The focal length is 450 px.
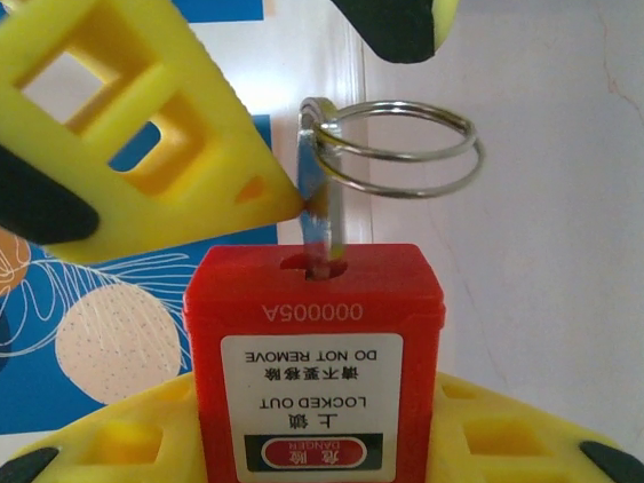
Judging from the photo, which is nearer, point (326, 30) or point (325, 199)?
point (325, 199)

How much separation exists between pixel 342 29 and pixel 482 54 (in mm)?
390

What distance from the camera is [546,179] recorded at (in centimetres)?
20.2

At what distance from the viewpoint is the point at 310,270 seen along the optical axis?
0.231 ft

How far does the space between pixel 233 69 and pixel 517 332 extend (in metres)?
0.500

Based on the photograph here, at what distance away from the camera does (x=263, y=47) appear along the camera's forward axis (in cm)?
59.1

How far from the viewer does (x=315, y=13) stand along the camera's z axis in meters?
0.590

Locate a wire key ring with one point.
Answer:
[402,150]

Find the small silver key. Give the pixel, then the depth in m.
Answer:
[316,213], 0.068 m

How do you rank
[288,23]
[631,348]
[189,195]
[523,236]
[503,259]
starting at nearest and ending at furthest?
[189,195]
[631,348]
[523,236]
[503,259]
[288,23]

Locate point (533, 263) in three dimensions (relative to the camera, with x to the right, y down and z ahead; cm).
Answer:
(10.2, 1.1, 21.8)

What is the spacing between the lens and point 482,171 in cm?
26.3

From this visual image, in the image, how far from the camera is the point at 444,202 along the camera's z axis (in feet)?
1.080

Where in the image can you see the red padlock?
[316,380]

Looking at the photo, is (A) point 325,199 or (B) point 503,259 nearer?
(A) point 325,199

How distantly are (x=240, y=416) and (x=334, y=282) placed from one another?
0.085 ft

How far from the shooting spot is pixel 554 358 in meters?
0.207

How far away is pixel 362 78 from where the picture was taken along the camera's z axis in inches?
23.85

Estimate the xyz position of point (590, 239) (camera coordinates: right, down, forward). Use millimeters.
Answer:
(104, -1, 176)

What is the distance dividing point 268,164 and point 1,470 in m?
0.054
